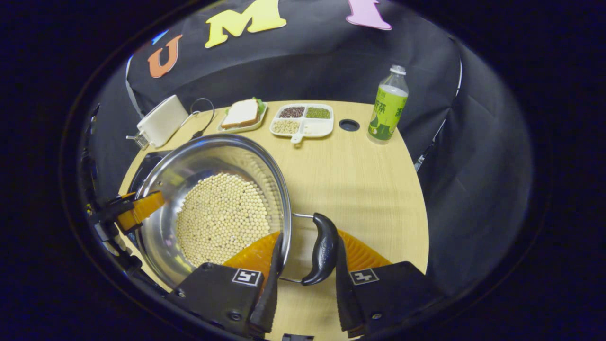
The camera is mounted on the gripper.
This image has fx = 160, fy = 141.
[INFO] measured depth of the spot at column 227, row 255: 162 mm.
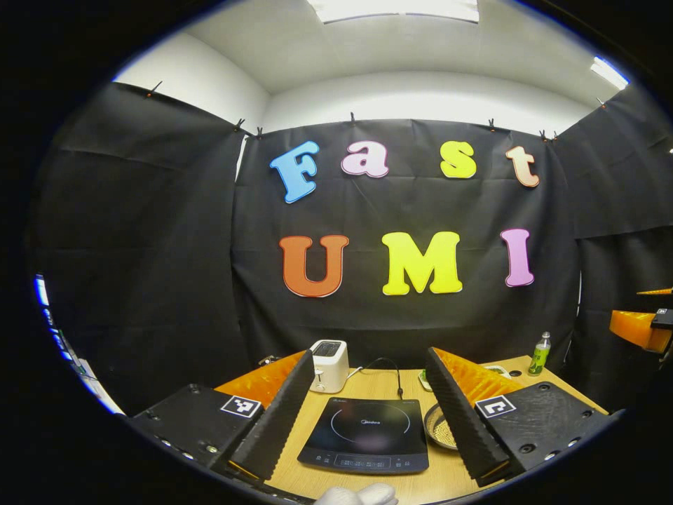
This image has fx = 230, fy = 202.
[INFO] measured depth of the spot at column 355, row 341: 865 mm.
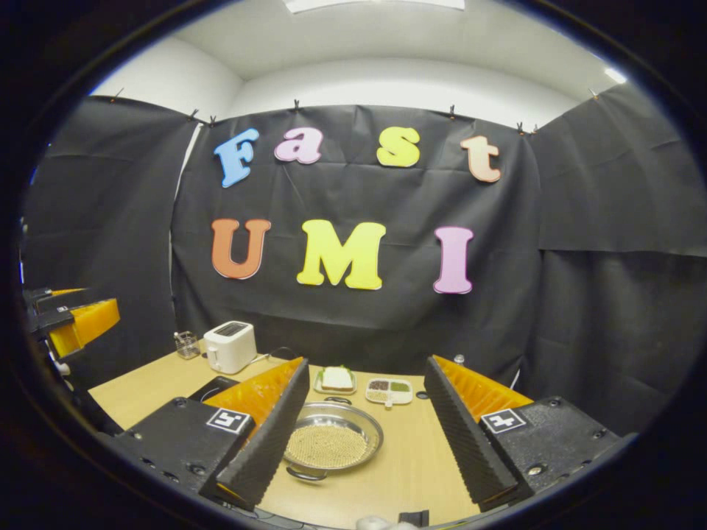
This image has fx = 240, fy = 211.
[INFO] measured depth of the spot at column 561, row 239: 696 mm.
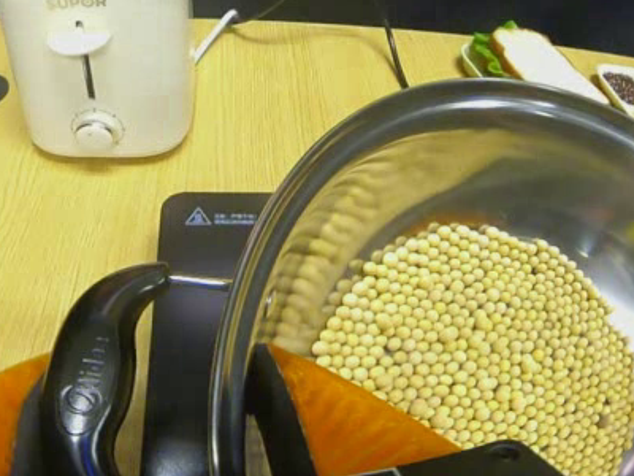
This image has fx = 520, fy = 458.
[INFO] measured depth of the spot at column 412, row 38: 496 mm.
